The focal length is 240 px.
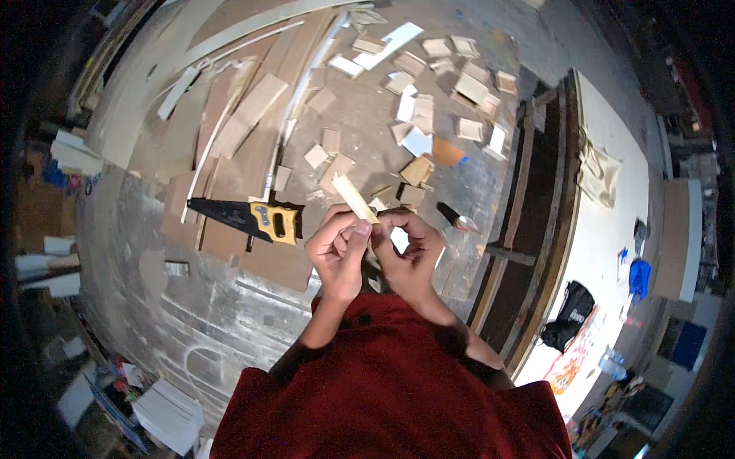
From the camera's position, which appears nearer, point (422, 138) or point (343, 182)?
point (343, 182)

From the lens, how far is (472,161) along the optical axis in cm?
68.4

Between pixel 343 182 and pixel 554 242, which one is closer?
pixel 343 182

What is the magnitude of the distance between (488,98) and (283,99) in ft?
2.160

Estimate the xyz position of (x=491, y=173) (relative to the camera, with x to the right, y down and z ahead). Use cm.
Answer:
(38.9, -17.9, 69.2)

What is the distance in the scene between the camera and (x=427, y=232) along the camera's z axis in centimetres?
26.2

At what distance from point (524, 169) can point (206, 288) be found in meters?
2.228

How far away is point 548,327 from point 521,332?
5.45 inches

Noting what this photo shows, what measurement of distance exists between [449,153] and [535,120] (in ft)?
3.854

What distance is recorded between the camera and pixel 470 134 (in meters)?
0.658

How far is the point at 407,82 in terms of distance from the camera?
648mm

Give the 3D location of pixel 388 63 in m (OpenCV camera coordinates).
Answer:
(0.056, -0.558, 0.657)

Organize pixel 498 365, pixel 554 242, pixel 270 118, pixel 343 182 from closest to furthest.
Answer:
pixel 343 182, pixel 498 365, pixel 270 118, pixel 554 242

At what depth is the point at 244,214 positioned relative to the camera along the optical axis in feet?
1.943

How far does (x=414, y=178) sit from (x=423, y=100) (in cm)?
26.0

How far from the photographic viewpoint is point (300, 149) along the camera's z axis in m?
0.643

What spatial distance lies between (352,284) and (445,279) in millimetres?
494

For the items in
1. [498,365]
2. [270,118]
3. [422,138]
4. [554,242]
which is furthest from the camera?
[554,242]

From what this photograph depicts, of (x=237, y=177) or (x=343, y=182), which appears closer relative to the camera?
(x=343, y=182)

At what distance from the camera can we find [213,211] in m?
0.591

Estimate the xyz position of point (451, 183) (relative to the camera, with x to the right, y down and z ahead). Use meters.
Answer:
(0.238, -0.137, 0.683)

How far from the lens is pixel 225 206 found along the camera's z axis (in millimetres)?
593

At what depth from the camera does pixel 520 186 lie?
132.2cm
